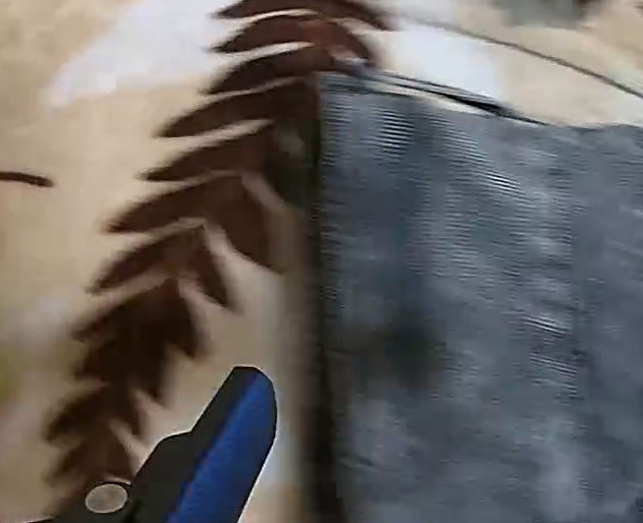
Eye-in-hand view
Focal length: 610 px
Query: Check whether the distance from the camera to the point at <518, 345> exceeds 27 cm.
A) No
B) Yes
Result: A
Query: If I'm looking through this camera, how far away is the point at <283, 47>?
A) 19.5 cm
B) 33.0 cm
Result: A
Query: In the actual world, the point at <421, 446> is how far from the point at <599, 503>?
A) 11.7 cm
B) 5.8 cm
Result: B
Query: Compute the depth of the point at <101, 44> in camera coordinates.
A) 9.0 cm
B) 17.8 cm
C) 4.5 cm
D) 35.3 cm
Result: B
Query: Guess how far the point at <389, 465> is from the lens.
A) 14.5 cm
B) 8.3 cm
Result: A
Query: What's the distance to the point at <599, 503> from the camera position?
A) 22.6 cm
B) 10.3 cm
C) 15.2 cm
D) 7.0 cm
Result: C
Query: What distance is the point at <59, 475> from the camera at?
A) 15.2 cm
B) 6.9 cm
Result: A
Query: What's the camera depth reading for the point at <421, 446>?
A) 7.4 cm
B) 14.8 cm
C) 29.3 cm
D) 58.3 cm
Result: B
